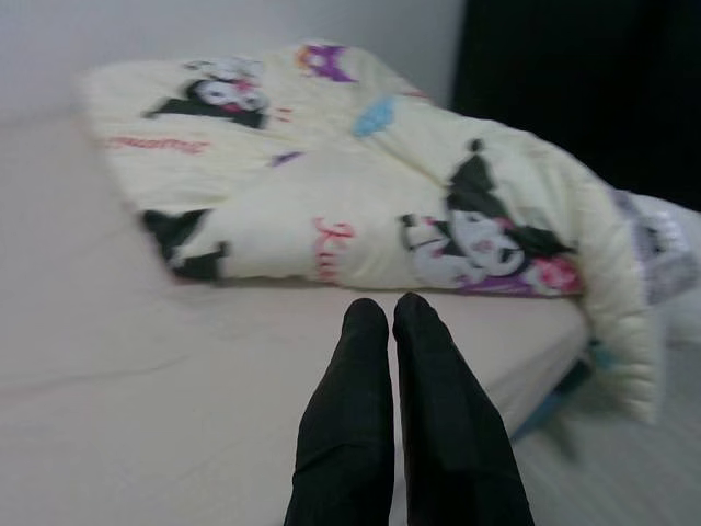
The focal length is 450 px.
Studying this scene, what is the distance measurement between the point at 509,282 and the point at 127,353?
453 millimetres

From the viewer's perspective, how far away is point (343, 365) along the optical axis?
0.076 m

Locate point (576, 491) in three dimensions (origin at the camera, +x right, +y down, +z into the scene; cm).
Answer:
(41.4, 42.7, 81.9)

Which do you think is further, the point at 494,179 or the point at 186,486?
the point at 494,179

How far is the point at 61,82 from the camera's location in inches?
33.20

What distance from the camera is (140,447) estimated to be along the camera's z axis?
42.3cm

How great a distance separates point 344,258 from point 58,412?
33.5 centimetres

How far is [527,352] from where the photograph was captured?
0.526 metres

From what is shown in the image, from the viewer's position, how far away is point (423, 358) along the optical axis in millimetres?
76

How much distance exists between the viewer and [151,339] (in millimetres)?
504

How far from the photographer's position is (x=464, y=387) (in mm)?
71

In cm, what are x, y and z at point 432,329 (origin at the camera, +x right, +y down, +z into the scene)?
(1.6, 1.3, 8.9)

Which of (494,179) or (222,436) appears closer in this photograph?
(222,436)

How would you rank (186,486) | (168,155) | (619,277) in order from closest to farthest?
(186,486), (619,277), (168,155)

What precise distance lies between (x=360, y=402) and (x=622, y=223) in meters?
0.547

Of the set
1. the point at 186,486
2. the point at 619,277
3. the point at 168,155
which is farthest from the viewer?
the point at 168,155

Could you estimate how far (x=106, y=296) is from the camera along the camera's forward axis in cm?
54.3

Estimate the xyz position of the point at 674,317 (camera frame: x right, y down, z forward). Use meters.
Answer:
(0.388, 0.067, 0.534)

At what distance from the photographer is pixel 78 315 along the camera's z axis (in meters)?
0.524

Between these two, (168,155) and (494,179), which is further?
(168,155)

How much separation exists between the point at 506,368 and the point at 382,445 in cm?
48.7

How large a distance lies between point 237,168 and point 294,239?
0.749 feet

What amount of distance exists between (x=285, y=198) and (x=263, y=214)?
0.033 m
